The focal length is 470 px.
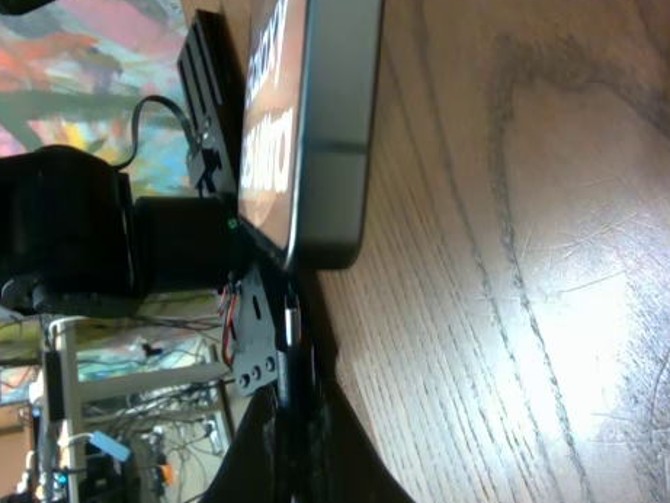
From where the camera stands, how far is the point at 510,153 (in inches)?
7.07

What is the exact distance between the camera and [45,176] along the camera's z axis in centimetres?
22.2

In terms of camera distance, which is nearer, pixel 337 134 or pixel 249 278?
pixel 337 134

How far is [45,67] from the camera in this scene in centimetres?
77.3

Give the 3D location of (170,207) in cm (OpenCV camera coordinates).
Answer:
(-10.2, -2.7, 28.3)

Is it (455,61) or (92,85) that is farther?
(92,85)

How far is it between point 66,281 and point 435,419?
184 mm

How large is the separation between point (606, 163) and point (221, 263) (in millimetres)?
210

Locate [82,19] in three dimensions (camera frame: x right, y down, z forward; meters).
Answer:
(-0.411, -0.378, 0.720)

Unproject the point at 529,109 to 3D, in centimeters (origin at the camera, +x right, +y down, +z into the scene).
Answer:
(6.8, -5.0, 17.3)

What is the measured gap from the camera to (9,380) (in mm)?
1922

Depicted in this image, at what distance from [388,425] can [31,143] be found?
991 millimetres

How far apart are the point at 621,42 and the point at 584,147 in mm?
31

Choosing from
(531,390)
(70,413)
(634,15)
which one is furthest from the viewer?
(70,413)

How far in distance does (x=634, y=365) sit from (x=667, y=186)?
0.053 m

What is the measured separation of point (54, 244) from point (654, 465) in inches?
9.70

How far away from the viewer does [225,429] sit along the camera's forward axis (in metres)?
2.310

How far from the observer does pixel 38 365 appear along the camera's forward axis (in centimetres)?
185.3

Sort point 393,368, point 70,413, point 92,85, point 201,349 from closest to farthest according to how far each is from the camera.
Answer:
point 393,368 → point 92,85 → point 70,413 → point 201,349

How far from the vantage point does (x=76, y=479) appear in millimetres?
1049

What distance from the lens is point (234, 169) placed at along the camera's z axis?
1.015ft

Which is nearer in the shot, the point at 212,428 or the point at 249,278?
the point at 249,278

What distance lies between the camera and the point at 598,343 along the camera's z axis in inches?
6.23
